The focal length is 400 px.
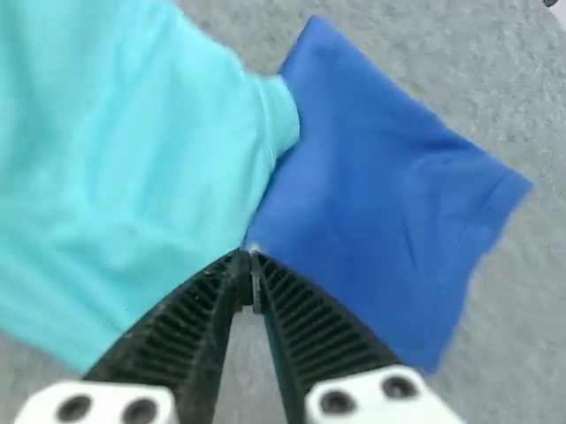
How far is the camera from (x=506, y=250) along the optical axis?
12.99 inches

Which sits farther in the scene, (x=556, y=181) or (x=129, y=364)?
(x=556, y=181)

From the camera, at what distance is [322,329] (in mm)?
96

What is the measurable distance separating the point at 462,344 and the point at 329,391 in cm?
28.1

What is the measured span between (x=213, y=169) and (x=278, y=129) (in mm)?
43

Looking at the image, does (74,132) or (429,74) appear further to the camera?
(429,74)

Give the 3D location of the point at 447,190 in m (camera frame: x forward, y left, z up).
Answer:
(0.260, -0.109, 0.011)

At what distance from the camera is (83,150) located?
20.9 cm

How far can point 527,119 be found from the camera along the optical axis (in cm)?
33.7

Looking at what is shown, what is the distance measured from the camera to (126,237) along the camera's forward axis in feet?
0.66

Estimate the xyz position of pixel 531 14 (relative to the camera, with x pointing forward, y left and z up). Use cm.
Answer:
(34.4, -21.7, 16.5)

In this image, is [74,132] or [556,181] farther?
[556,181]

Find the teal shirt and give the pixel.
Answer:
(114, 177)

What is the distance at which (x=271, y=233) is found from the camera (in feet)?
0.69

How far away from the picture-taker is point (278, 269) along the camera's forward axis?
0.405ft

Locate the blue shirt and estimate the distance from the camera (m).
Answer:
(380,221), 0.252 m

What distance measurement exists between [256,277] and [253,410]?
0.16 meters

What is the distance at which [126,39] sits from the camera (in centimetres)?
21.9
